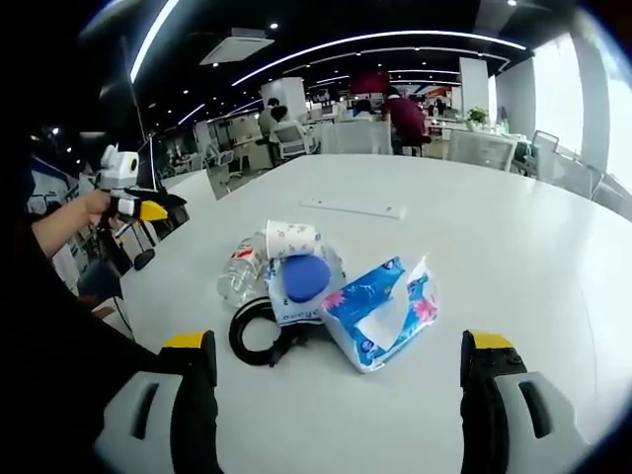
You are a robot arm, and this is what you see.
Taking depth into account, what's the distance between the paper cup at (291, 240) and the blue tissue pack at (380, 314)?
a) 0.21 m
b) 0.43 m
a
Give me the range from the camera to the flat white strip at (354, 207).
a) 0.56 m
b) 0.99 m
a
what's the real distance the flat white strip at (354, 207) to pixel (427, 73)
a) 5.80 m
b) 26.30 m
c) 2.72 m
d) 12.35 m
a
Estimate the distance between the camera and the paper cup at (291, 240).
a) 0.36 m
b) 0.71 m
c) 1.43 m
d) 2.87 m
a
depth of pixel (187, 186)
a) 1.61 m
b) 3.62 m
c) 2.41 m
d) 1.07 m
a
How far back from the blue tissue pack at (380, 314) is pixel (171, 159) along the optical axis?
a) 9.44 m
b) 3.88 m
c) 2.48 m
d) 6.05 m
b
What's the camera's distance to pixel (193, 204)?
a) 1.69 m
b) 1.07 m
a
